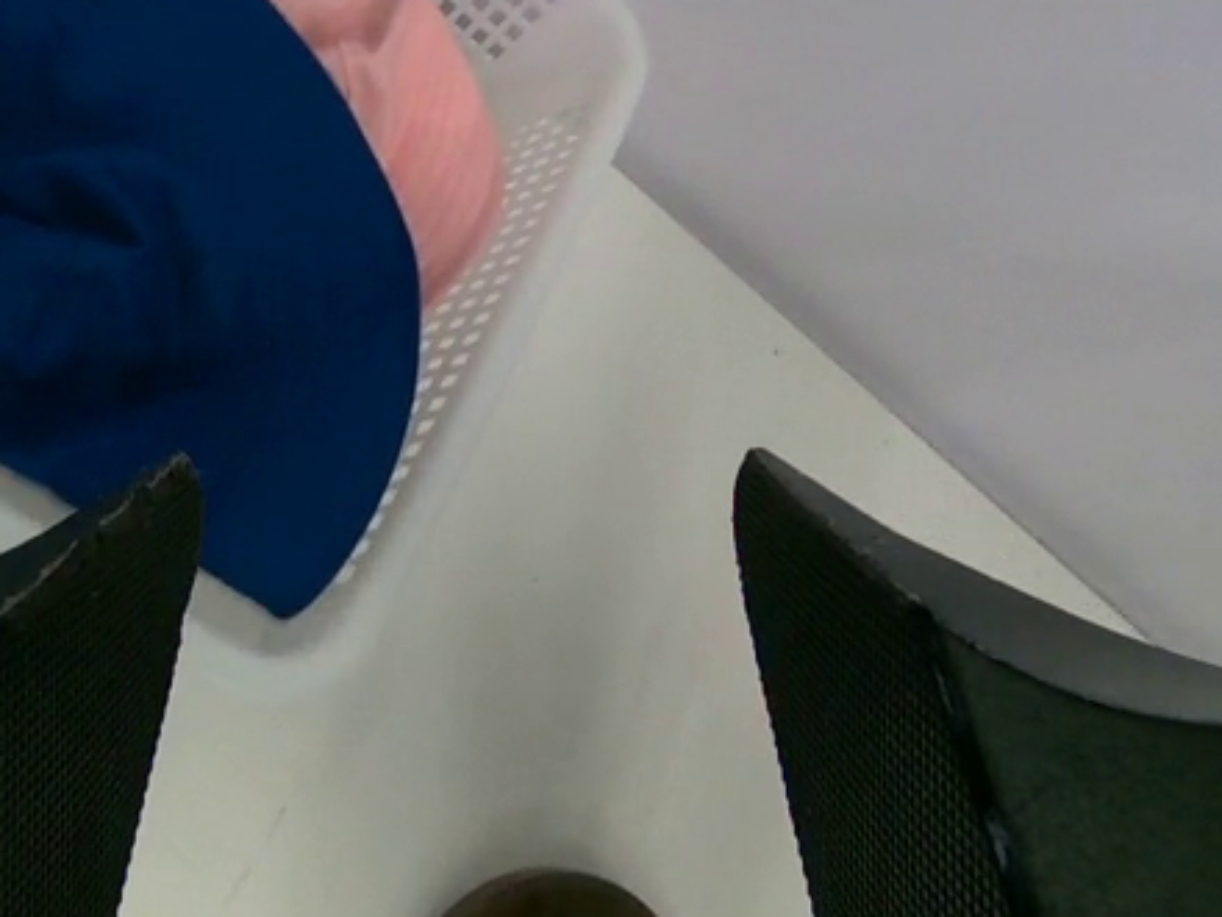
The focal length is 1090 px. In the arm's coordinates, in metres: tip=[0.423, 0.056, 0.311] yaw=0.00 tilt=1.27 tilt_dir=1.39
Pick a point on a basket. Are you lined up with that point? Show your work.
Basket: pixel (540, 6)
Going straight down, the gripper lands at: (50, 637)
Offset right in the image ≈ 0.165 m
Offset up in the image ≈ 0.278 m
Image right, in the arm's axes = (cos(yaw), sin(yaw)) = (cos(0.00), sin(0.00)) = (1.000, 0.000)
Image up, in the arm's axes = (-sin(yaw), cos(yaw)) = (0.000, 1.000)
Move = offset right × image right + offset up × image up = 0.165 × (1.000, 0.000) + 0.278 × (0.000, 1.000) = (0.165, 0.278) m
Target = tip + move = (0.423, 0.056) + (0.165, 0.278) = (0.588, 0.334) m
Length of the move = √(0.165² + 0.278²) = 0.323 m
Lined up (within 0.02 m)? 0.323 ≥ 0.02, so no
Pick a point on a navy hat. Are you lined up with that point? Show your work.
Navy hat: pixel (106, 240)
Going straight down, the gripper lands at: (50, 637)
Offset right in the image ≈ -0.013 m (as if seen from straight overhead; perspective puts the point's pixel right of the landing spot)
Offset up in the image ≈ 0.118 m
Image right, in the arm's axes = (cos(yaw), sin(yaw)) = (cos(0.00), sin(0.00)) = (1.000, 0.000)
Image up, in the arm's axes = (-sin(yaw), cos(yaw)) = (0.000, 1.000)
Move = offset right × image right + offset up × image up = -0.013 × (1.000, 0.000) + 0.118 × (0.000, 1.000) = (-0.013, 0.118) m
Target = tip + move = (0.423, 0.056) + (-0.013, 0.118) = (0.410, 0.174) m
Length of the move = √((-0.013)² + 0.118²) = 0.119 m
Lined up (within 0.02 m)? 0.119 ≥ 0.02, so no
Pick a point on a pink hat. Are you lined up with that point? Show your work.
Pink hat: pixel (398, 118)
Going straight down, the gripper lands at: (50, 637)
Offset right in the image ≈ 0.095 m
Offset up in the image ≈ 0.200 m
Image right, in the arm's axes = (cos(yaw), sin(yaw)) = (cos(0.00), sin(0.00)) = (1.000, 0.000)
Image up, in the arm's axes = (-sin(yaw), cos(yaw)) = (0.000, 1.000)
Move = offset right × image right + offset up × image up = 0.095 × (1.000, 0.000) + 0.200 × (0.000, 1.000) = (0.095, 0.200) m
Target = tip + move = (0.423, 0.056) + (0.095, 0.200) = (0.518, 0.256) m
Length of the move = √(0.095² + 0.200²) = 0.221 m
Lined up (within 0.02 m)? 0.221 ≥ 0.02, so no
